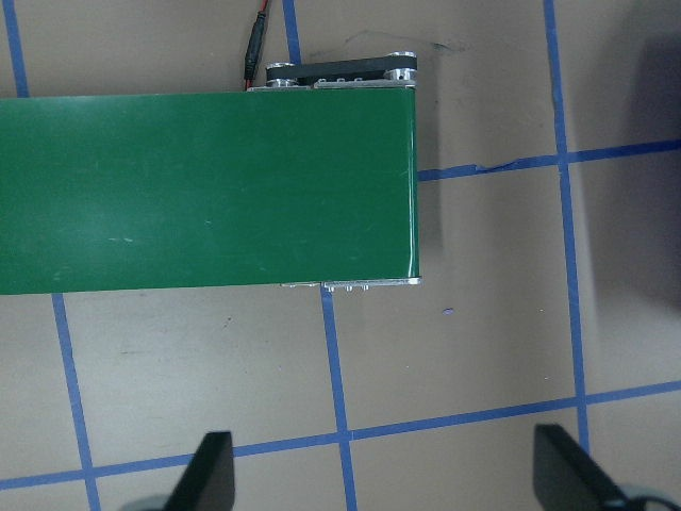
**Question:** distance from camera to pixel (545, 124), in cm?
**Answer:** 46cm.

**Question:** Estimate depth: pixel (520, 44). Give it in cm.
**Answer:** 46cm.

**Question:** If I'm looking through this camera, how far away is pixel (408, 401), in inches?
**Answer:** 19in.

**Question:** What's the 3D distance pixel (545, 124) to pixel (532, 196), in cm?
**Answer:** 7cm.

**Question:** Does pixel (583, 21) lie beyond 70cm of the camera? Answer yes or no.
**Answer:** No.

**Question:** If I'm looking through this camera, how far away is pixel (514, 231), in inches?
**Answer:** 19in.

